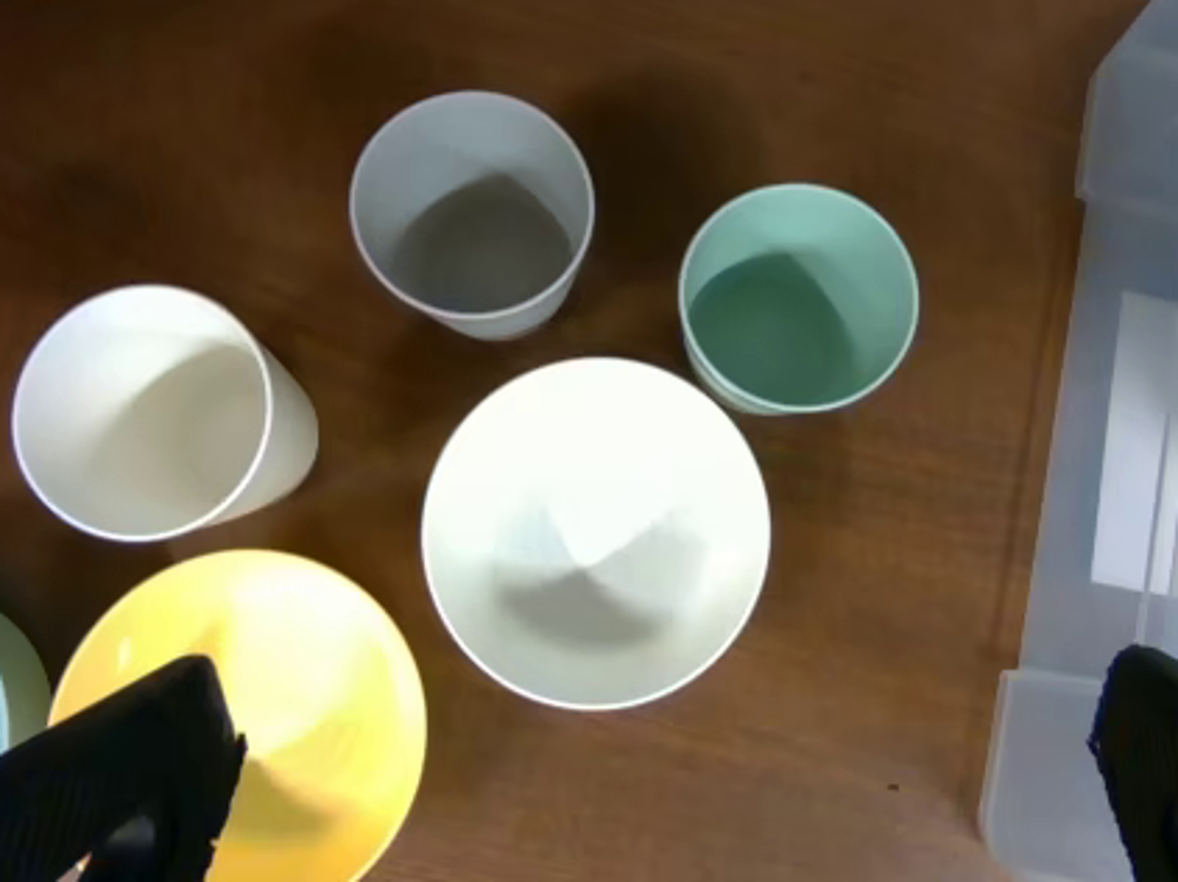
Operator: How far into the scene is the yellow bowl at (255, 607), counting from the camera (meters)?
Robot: 0.336
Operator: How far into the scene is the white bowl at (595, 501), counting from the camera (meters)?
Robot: 0.358
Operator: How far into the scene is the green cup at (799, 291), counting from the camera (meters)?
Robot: 0.370
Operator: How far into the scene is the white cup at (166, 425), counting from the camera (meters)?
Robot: 0.342
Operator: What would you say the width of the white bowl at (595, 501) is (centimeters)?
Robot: 12.0
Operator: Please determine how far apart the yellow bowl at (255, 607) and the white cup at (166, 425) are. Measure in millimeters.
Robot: 77
